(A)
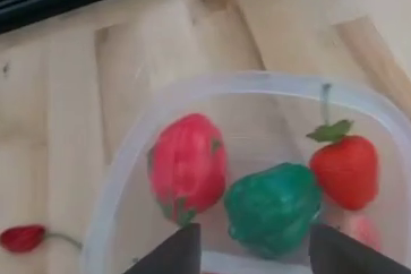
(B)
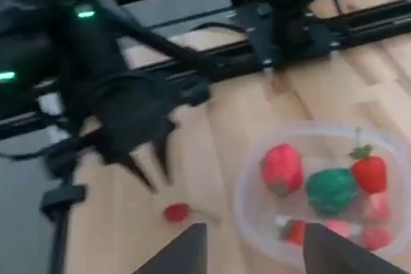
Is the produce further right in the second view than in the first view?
yes
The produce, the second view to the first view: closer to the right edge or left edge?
left edge
